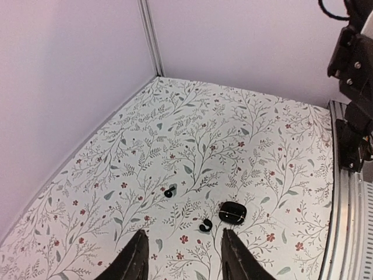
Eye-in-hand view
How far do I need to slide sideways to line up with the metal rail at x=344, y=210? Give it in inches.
13.8 right

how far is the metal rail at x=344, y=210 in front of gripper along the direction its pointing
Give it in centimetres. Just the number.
15.9

